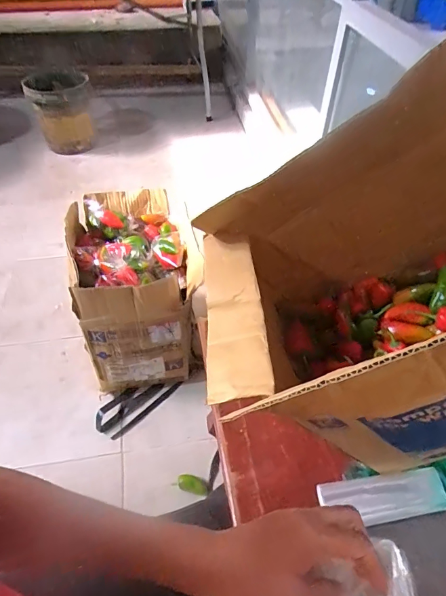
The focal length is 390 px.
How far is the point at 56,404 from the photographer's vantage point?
115.4 centimetres

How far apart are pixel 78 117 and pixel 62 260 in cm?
81.7

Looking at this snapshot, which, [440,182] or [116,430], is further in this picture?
[116,430]

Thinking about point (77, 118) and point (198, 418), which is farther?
point (77, 118)

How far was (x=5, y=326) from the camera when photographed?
1329 mm

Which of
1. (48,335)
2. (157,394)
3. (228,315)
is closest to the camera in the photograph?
(228,315)

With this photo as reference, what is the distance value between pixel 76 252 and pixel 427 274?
77.9cm

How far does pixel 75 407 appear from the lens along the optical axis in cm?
113.6

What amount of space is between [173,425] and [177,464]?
0.358 ft

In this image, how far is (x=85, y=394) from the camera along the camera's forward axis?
3.899ft

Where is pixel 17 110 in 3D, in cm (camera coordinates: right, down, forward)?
(-107.5, -98.3, 206.7)

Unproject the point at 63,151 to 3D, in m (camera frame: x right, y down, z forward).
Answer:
(-0.860, -0.791, 2.124)

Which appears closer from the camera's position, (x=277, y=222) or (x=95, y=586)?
(x=95, y=586)

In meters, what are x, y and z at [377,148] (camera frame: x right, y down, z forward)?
(0.183, -0.177, 0.466)

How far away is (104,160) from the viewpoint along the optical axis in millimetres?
2027

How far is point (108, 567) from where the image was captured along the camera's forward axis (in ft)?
0.990

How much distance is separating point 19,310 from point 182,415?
2.328 ft

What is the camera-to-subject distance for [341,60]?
119.2 centimetres

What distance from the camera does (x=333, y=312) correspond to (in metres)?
0.638

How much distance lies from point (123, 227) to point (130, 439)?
0.587 metres

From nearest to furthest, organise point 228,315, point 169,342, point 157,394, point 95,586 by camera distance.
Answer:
point 95,586 → point 228,315 → point 169,342 → point 157,394

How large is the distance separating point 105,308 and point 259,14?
7.003 ft

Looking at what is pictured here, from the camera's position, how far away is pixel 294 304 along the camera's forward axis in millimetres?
629
